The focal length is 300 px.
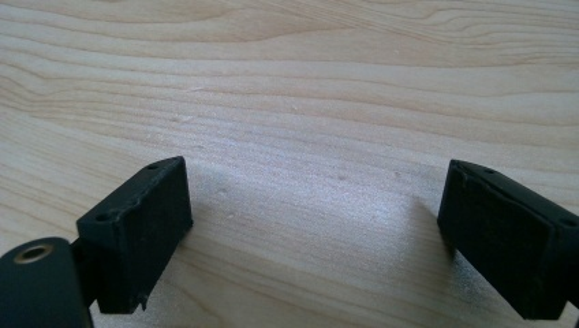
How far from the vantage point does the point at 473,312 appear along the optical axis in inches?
3.44

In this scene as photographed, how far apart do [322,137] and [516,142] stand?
75 mm

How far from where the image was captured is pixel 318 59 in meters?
0.132

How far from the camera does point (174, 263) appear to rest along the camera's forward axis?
9.4 cm

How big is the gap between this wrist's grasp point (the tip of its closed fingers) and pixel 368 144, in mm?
25

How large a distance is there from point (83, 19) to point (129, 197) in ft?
0.422

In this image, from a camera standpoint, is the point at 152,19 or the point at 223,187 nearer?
the point at 223,187

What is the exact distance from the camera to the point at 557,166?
109 millimetres

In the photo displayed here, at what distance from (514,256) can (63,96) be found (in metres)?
0.163

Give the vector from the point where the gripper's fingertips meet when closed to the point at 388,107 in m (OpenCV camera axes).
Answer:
(0.032, -0.030, 0.008)

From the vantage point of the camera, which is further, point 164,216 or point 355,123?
point 355,123

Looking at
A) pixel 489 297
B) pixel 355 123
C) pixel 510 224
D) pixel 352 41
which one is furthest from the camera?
pixel 352 41

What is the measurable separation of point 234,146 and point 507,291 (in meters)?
0.091

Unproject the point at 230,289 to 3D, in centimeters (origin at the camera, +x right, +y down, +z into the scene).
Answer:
(-1.8, 3.8, 9.0)

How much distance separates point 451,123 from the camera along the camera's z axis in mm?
117

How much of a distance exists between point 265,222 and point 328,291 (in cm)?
2.9

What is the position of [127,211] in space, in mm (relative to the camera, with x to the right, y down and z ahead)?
(-33, 10, 60)

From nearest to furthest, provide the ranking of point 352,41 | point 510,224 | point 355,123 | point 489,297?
point 510,224 < point 489,297 < point 355,123 < point 352,41

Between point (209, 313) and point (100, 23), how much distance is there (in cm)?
14.2

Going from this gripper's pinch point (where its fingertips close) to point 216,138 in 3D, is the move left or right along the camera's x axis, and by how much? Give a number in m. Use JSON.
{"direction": "left", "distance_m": 0.037}

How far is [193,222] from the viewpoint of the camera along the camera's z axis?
0.100 m

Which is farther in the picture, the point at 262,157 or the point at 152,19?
the point at 152,19

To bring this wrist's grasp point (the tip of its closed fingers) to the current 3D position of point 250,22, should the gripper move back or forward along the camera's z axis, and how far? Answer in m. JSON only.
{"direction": "forward", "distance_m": 0.031}

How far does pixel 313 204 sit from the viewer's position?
0.102 meters

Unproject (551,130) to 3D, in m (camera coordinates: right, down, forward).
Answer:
(0.103, -0.013, 0.116)

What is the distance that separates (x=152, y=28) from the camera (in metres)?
0.141

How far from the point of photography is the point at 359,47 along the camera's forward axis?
0.445 ft
